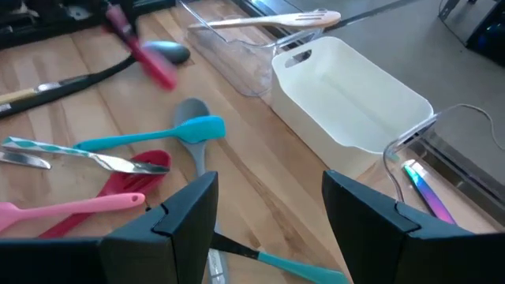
**If this photo is mirrored horizontally, which side of the teal spatula seen at x=202, y=128 will the red spatula seen at x=123, y=182 be on, left or right?**
right

**If the gripper swept sideways toward the teal handle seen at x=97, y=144, which of its sides, right or left, would the gripper reach last, as seen from the camera?**
left

**Viewed in portrait after a clockwise quarter-turn, does the teal handle lie toward the bottom or top?**
top

**Which sideways error, right or left from the camera's view, does the red spatula seen at x=123, y=182 have when the gripper is the reference?**
left

**Which direction, left or right, do you sweep the teal spatula seen at x=202, y=128 to get it farther from the gripper, as the camera sees it?**
left

